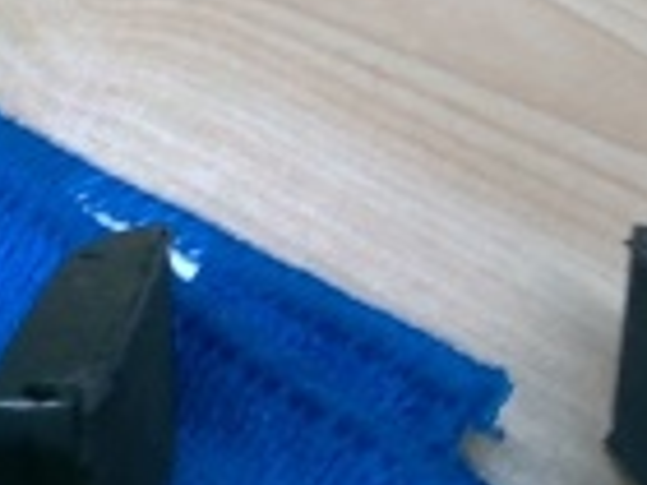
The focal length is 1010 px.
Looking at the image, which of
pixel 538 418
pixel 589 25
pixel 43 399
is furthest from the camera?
pixel 589 25

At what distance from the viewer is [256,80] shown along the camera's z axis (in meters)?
0.130

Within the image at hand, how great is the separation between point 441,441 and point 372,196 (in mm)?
36

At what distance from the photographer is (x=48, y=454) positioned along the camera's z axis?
6.2 centimetres

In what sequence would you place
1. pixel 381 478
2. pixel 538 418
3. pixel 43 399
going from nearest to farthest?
pixel 43 399 < pixel 381 478 < pixel 538 418

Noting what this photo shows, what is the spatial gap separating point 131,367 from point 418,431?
3.4cm

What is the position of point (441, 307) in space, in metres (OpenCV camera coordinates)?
(0.013, 0.007, 0.115)

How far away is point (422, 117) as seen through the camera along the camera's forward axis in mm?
127

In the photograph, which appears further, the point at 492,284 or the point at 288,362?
the point at 492,284

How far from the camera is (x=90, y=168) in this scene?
0.119 m

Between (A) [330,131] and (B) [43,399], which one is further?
(A) [330,131]

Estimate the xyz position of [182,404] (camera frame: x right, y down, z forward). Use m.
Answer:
(-0.013, 0.015, 0.091)

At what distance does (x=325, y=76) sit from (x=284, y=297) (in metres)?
0.043

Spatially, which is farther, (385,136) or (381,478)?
(385,136)

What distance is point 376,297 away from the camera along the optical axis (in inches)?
4.58

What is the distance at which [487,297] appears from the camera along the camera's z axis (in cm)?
11.6

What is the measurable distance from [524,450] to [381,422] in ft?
0.086

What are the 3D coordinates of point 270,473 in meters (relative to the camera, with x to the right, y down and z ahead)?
(-0.005, 0.020, 0.087)

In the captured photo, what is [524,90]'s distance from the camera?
12.8cm

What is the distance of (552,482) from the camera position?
10.6cm

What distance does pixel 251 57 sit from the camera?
0.431 feet

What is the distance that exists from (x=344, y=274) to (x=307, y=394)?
0.100 ft
